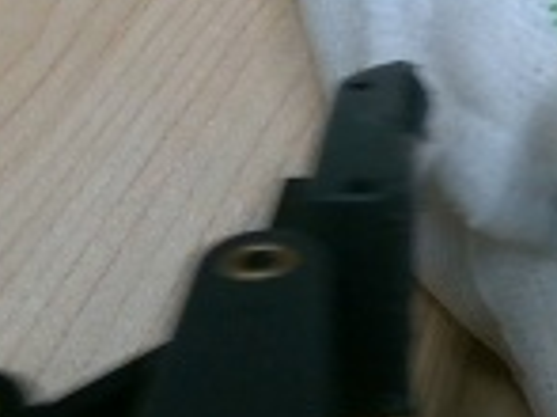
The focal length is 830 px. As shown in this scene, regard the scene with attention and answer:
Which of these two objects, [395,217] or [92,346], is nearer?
[395,217]

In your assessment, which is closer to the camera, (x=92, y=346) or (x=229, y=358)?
(x=229, y=358)

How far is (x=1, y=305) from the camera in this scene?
0.12 meters

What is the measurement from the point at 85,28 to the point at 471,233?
0.248 feet

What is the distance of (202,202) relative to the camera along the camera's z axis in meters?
0.12

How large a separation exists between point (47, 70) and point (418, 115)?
70 millimetres

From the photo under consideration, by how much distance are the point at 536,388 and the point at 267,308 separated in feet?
0.15

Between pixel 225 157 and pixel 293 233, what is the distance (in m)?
0.06

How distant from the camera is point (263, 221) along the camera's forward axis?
12.2cm

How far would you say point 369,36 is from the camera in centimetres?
10.8

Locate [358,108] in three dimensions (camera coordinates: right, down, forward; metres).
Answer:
(0.009, -0.011, 0.087)

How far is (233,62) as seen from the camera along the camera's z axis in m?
0.14

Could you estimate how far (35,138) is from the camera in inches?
5.18

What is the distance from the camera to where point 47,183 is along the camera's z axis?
0.13 m

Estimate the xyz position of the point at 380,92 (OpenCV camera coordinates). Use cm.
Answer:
(1.1, -1.3, 8.9)

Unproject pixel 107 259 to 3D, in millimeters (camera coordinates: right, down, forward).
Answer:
(-23, 7, 122)

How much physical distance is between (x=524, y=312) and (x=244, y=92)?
0.06 meters

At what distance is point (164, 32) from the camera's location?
138 millimetres

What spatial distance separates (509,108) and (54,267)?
67 millimetres

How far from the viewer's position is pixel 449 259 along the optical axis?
0.325 ft

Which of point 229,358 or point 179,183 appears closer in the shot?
point 229,358
